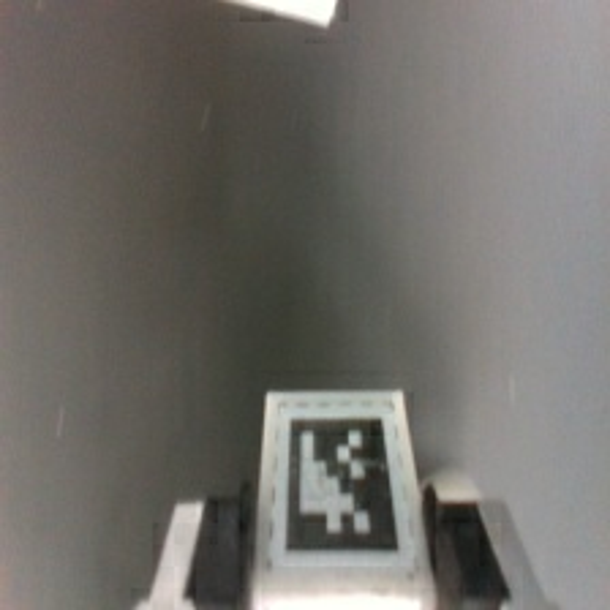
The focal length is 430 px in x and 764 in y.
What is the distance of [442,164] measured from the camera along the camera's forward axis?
0.188 metres

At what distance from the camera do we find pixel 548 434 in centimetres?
22.8

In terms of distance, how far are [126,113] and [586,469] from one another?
25.2 cm

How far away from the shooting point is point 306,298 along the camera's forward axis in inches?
8.02

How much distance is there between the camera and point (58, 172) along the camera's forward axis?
18.6 cm

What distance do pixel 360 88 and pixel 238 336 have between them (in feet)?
0.286

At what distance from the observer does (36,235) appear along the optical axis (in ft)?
0.636

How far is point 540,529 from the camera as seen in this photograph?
0.809 ft

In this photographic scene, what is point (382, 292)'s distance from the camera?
0.670 feet

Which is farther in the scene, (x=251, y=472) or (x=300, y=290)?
(x=251, y=472)

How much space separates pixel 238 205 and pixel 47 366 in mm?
108

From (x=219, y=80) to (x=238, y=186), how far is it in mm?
26

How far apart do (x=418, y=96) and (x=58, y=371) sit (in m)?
0.185

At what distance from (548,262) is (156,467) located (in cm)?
20.5

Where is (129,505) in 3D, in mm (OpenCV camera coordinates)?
(-99, 64, 238)

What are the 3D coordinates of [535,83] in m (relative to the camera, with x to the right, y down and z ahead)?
(0.094, -0.051, 0.180)

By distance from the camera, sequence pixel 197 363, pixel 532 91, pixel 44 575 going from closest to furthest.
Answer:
pixel 532 91
pixel 197 363
pixel 44 575

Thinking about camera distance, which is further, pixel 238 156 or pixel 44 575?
pixel 44 575

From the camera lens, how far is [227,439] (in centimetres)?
22.7

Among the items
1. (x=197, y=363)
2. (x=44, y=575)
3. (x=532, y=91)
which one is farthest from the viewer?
(x=44, y=575)

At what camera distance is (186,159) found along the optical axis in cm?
18.5

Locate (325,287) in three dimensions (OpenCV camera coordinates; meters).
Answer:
(0.008, -0.003, 0.203)
